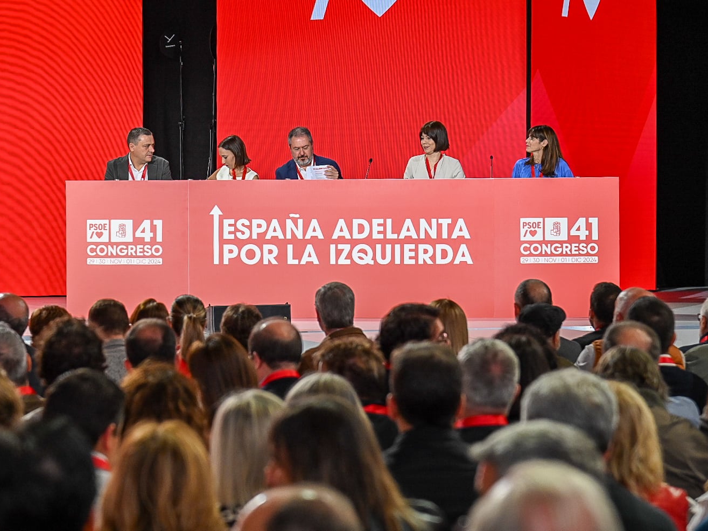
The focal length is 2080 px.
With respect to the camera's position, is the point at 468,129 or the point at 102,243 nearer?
the point at 102,243

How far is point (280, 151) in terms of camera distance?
22.5 meters

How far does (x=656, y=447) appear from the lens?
200 inches

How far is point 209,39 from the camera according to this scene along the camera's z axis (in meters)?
22.9

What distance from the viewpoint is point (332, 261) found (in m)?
16.1

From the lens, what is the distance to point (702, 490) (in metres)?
6.41

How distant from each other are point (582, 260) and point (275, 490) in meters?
13.7

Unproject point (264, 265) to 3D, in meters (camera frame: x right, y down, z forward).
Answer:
(-0.69, 0.00, 16.04)

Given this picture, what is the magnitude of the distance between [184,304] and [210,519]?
7.10 m

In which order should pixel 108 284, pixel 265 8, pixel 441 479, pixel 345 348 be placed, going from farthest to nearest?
pixel 265 8 → pixel 108 284 → pixel 345 348 → pixel 441 479

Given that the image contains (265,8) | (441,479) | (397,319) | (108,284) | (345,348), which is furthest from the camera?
(265,8)

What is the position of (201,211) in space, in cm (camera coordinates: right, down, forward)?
(-118, -42, 1605)

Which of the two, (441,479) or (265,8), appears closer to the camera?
(441,479)

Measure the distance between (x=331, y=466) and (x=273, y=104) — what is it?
18741 millimetres

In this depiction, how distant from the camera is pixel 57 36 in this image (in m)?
22.7

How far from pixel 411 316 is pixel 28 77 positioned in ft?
49.3

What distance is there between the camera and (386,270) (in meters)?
16.1

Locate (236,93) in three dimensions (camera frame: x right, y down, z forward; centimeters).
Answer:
(-126, -185, 2235)

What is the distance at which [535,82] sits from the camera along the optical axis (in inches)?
887

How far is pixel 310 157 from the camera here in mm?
17820

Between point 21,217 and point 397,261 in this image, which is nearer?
point 397,261

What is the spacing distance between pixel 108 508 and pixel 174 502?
0.12 meters

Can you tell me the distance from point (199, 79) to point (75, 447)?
19.7 meters
